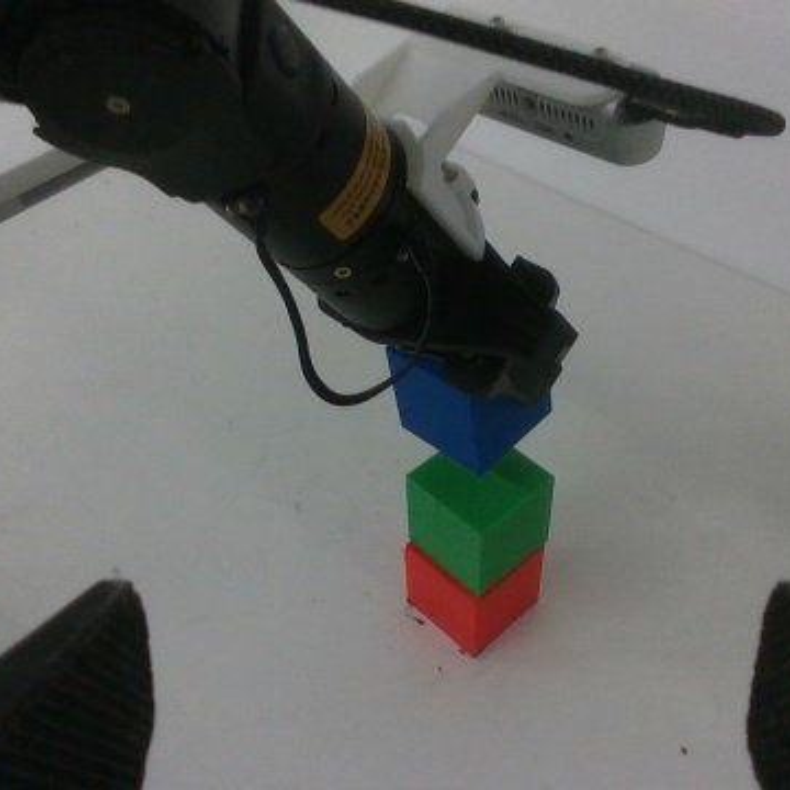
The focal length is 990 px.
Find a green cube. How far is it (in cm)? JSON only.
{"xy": [477, 514], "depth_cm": 44.4}
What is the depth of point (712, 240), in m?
0.718
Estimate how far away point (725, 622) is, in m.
0.522
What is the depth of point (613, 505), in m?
0.574
